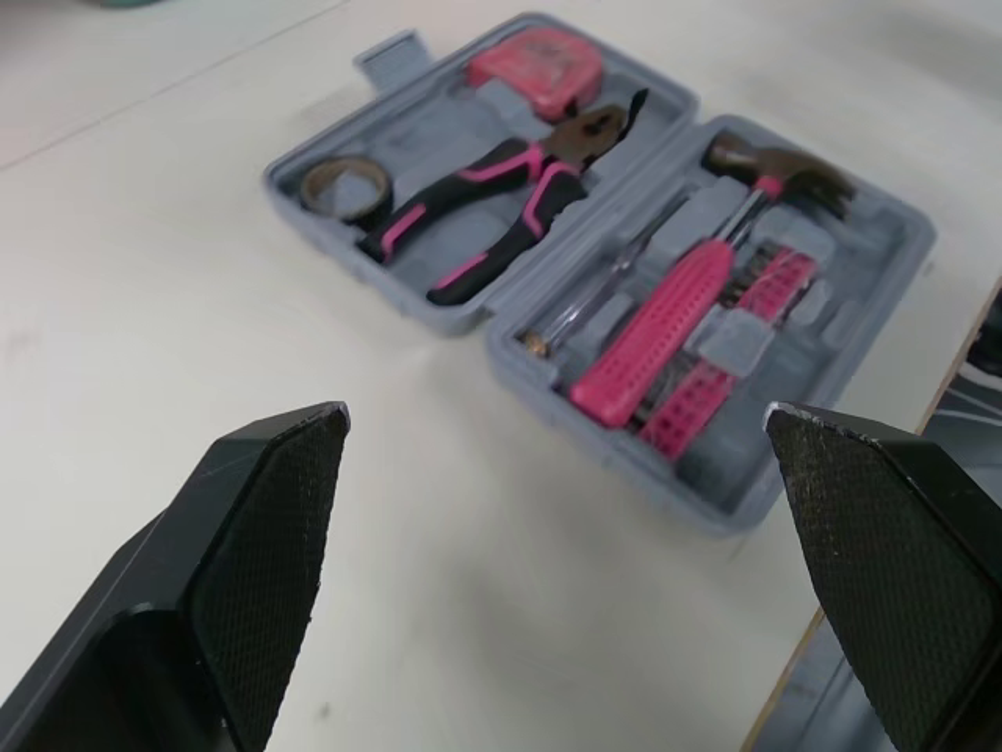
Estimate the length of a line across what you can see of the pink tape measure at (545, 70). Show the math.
Real size ≈ 6.0 cm
Endpoints: (495, 46), (595, 94)
Apparent size = √((595 - 495)² + (94 - 46)²) = 111 px
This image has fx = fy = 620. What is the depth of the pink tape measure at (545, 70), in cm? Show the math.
Depth = focal length · real size / apparent size = 620 · 6.0 / 111 = 33.5 cm
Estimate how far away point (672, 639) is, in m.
0.20
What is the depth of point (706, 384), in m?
0.23
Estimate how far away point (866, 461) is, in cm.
7.7
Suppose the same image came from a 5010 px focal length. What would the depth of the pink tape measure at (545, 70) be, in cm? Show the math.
Depth = focal length · real size / apparent size = 5010 · 6.0 / 111 = 270.8 cm
